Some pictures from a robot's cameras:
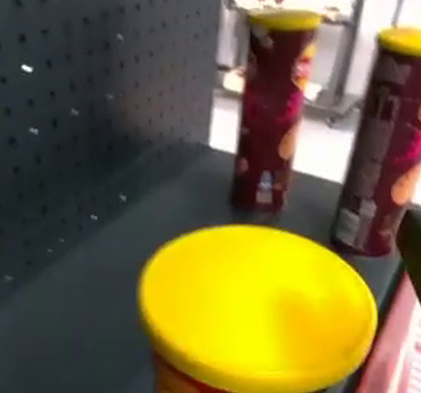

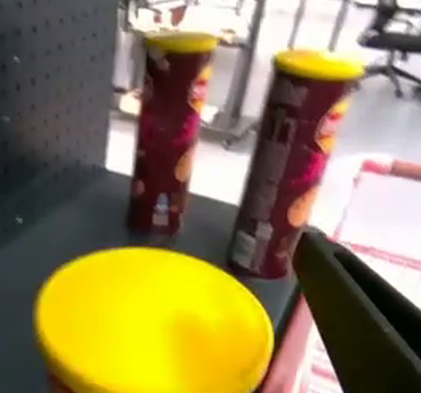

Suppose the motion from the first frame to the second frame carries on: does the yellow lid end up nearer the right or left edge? Left
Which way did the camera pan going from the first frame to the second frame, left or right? Right
